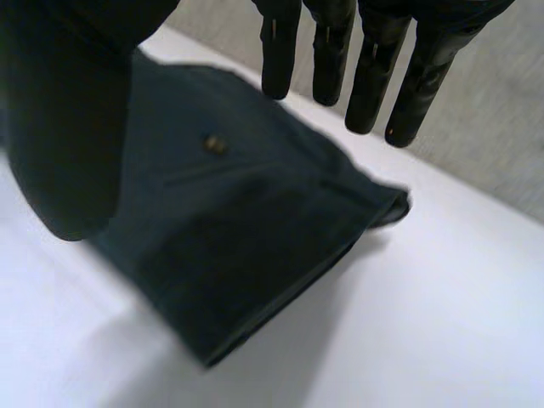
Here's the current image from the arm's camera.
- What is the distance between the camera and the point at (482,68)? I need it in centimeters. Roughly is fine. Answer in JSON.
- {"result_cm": 50}
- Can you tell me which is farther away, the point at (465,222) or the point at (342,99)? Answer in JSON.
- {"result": "point at (342,99)"}
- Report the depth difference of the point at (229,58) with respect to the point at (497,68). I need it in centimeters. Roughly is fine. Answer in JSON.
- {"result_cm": 21}
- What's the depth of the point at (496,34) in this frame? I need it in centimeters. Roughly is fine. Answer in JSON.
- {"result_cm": 48}
